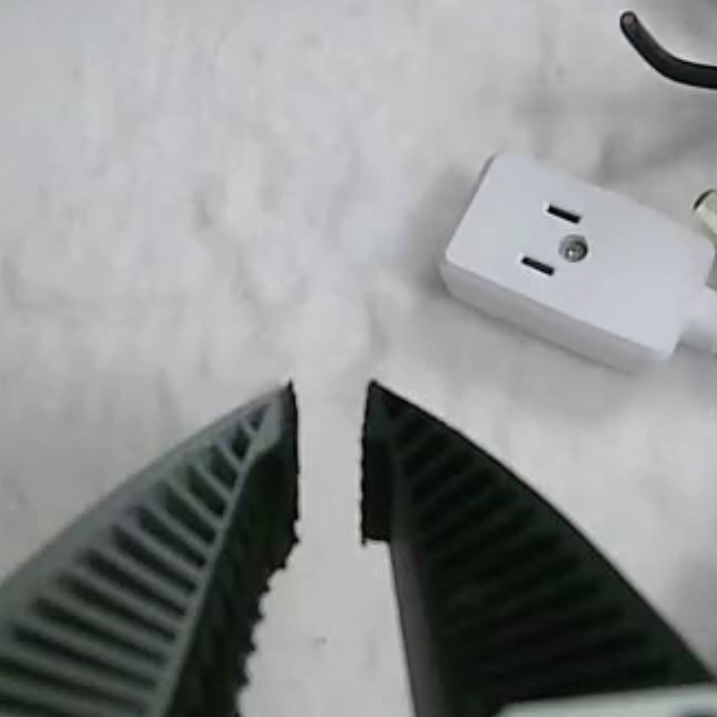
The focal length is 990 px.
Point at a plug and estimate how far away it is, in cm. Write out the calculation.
Position in the image: (587, 270)
Endpoints: (562, 346), (624, 200)
Apparent size = sqrt((624 - 562)^2 + (346 - 200)^2) = 159 px
Physical size ≈ 3.2 cm
Depth = focal length * physical size / apparent size = 990 * 3.2 / 159 = 19.9 cm
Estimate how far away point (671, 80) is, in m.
0.208
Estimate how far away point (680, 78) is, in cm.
20.7
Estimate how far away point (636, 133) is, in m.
0.227
